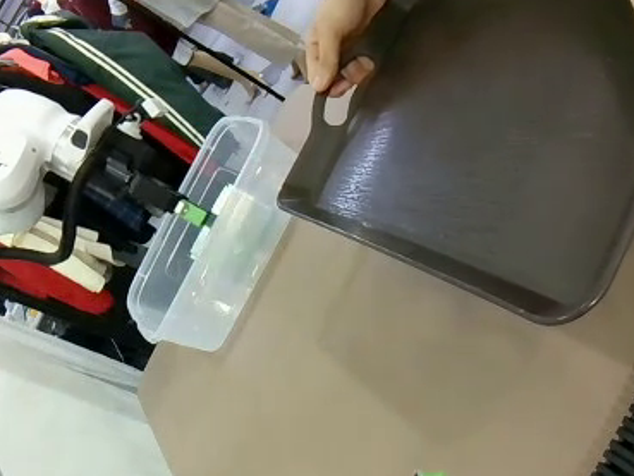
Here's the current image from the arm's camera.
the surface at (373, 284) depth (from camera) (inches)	25
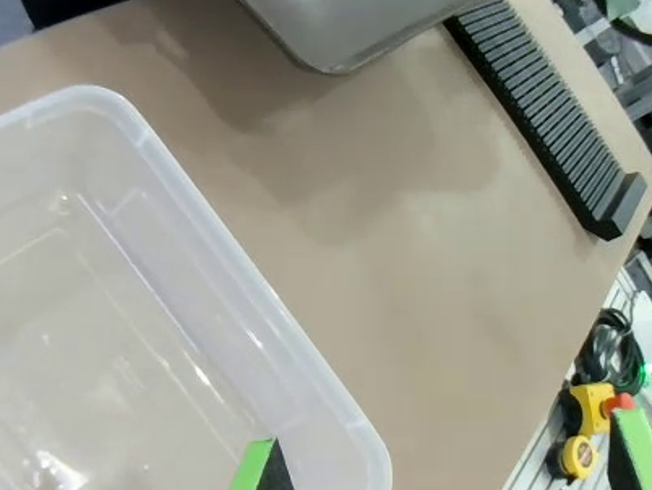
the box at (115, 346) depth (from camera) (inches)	16
